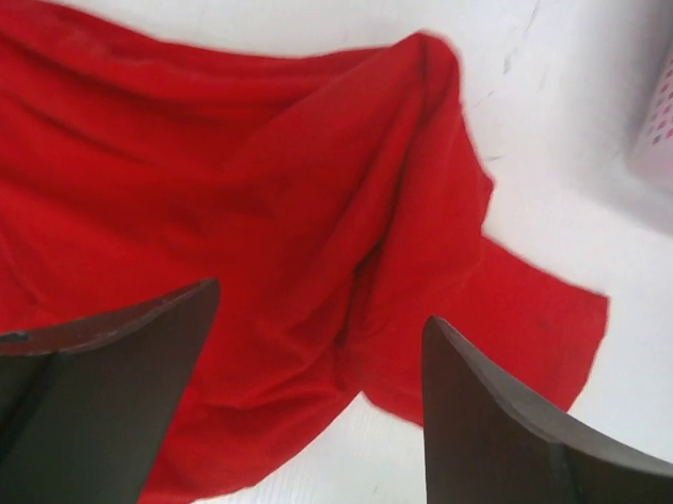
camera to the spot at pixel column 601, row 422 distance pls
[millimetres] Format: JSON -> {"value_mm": 302}
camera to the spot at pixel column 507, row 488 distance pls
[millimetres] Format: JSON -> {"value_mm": 77}
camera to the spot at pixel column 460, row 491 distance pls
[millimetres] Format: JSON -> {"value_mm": 100}
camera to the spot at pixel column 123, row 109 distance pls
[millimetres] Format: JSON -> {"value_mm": 262}
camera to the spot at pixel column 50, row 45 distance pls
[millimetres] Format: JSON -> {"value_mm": 258}
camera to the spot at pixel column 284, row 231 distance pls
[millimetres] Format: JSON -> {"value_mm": 272}
